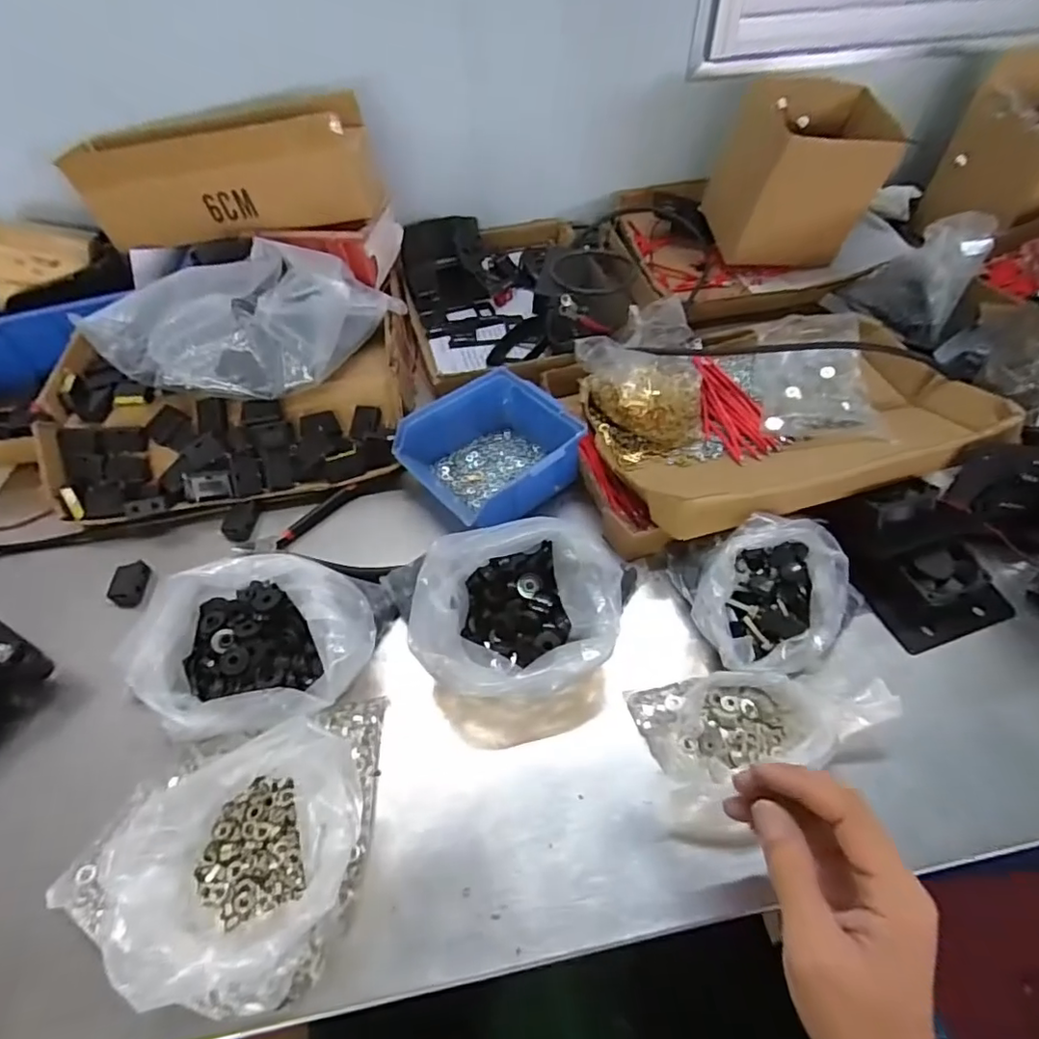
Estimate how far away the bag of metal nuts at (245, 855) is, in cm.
33.7
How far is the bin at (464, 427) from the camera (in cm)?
52.5
